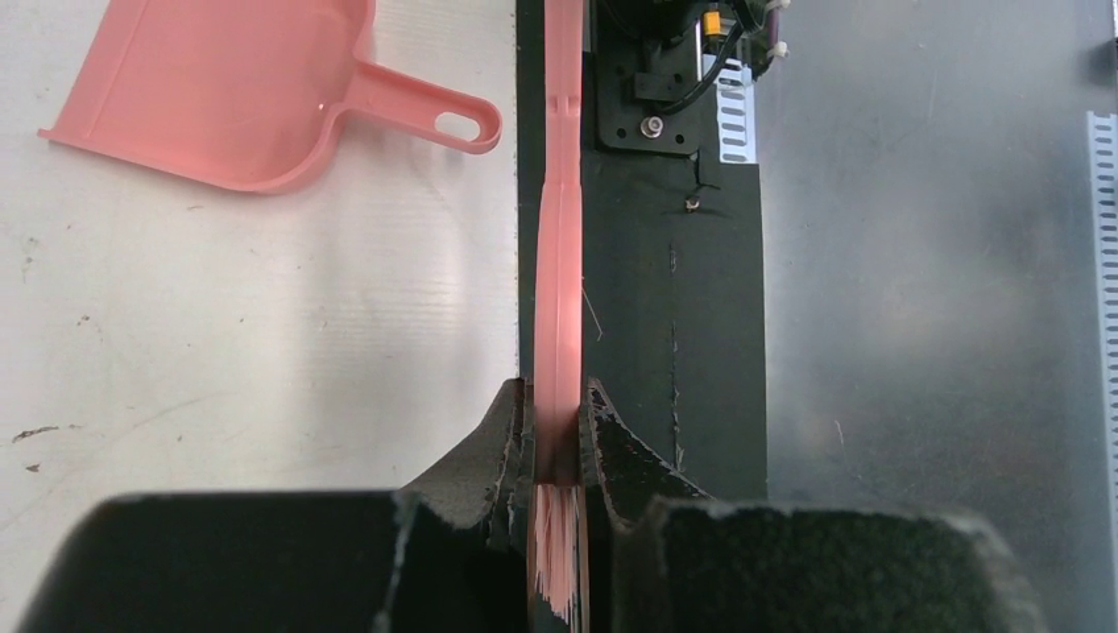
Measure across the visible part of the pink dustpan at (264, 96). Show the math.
Physical size: about 19.2 cm
Opposite edges: (70, 96), (467, 96)
Apparent size = 467 - 70 = 397 px
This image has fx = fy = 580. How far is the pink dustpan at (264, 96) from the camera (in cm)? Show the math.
Depth = focal length * physical size / apparent size = 580 * 19.2 / 397 = 28.1 cm
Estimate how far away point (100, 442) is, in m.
0.271
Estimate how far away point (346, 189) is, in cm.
30.9
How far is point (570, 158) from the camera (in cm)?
13.3
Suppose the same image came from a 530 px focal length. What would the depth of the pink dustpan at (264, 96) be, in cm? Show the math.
Depth = focal length * physical size / apparent size = 530 * 19.2 / 397 = 25.6 cm
